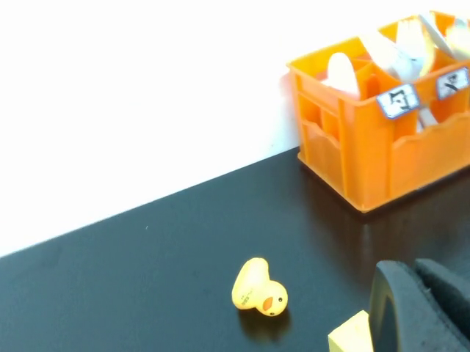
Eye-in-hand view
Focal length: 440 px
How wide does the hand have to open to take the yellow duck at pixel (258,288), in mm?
About 46 mm across.
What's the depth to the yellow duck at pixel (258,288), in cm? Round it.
Approximately 38 cm.
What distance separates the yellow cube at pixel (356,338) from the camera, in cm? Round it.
Roughly 32 cm from the viewpoint.
